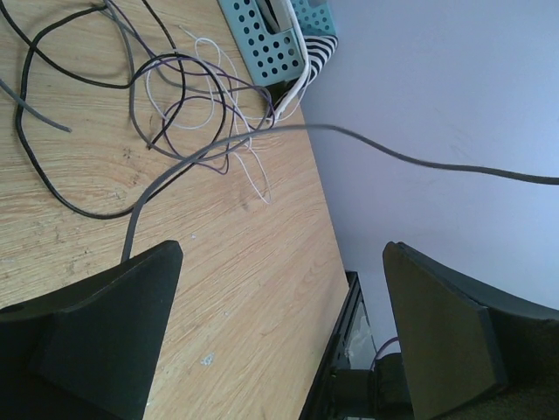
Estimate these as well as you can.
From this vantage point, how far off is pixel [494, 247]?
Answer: That's 65.8 cm.
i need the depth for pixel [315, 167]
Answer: I'd estimate 65.7 cm.
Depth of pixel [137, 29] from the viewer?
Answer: Approximately 29.0 cm.
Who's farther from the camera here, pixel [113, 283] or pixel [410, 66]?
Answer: Looks like pixel [410, 66].
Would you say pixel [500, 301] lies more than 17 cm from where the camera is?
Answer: no
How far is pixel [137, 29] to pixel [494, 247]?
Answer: My estimate is 69.2 cm.
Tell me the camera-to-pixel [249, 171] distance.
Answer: That's 42.2 cm.
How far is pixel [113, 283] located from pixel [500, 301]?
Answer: I get 9.8 cm.
